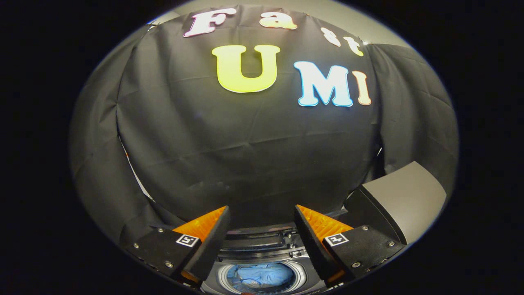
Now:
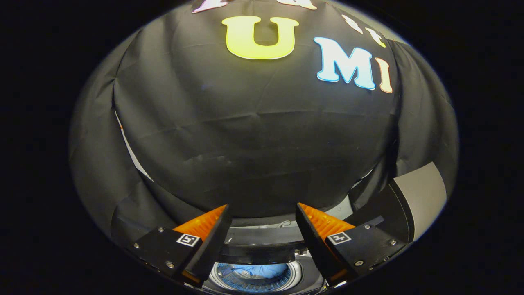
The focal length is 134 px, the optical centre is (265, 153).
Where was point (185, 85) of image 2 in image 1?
[184, 118]
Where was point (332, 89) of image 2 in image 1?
[312, 113]
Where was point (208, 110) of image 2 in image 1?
[207, 141]
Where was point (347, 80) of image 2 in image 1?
[325, 102]
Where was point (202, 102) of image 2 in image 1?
[200, 134]
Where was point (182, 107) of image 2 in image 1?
[183, 138]
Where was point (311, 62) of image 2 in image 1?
[292, 89]
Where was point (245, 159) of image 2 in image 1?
[241, 183]
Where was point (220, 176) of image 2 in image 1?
[220, 200]
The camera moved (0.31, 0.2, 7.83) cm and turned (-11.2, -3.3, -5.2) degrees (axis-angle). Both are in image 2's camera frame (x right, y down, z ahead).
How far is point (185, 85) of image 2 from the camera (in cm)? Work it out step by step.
In image 1: (184, 118)
Lens distortion: too large to triangulate
Estimated depth ≈ 36.4 cm
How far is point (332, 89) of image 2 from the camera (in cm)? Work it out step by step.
In image 1: (312, 113)
Lens distortion: too large to triangulate
Estimated depth ≈ 50.4 cm
